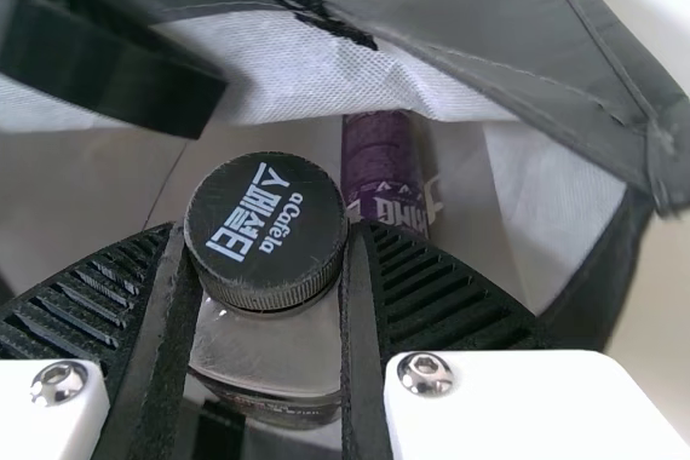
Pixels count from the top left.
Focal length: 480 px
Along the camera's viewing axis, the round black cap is eleven centimetres out.
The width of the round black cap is four centimetres.
